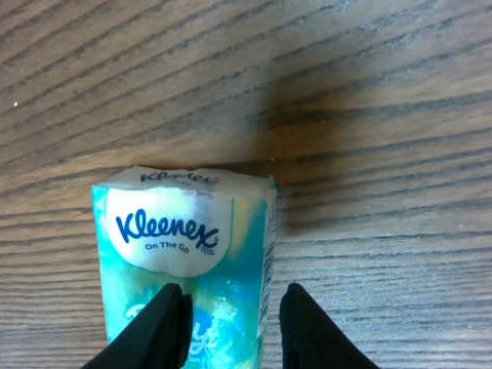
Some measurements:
* **end effector lateral offset to the teal packet @ (187,220):** left: 0.009 meters
* **TCP to the teal packet @ (187,220) along tool axis:** 0.006 meters
* **Wrist camera up/down from the tool axis toward the teal packet @ (187,220):** up
